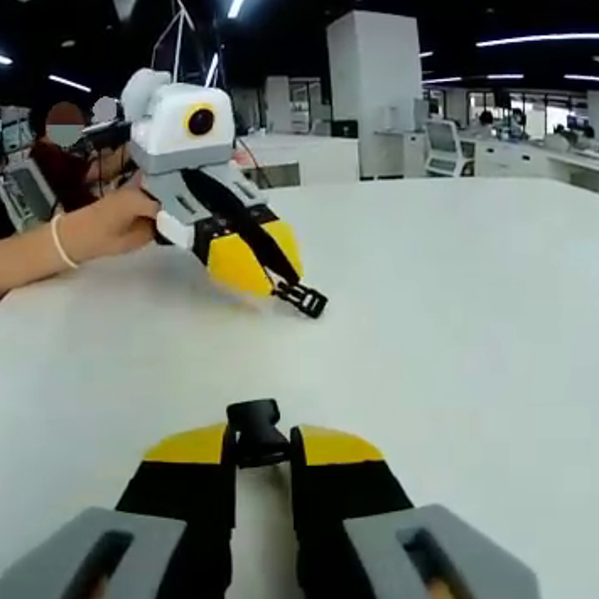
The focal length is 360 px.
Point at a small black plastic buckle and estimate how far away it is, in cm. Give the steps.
Location: (297, 294)
Endpoints: (276, 285), (323, 309)
Span in pixels = √((323 − 276)² + (309 − 285)²) = 53 px
True span ≈ 3.2 cm
Distance from the camera = focal length × true span / span in pixels = 360 × 3.2 / 53 = 21.7 cm
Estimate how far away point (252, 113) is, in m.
5.526
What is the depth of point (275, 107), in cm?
550.2
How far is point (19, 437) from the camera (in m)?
0.125
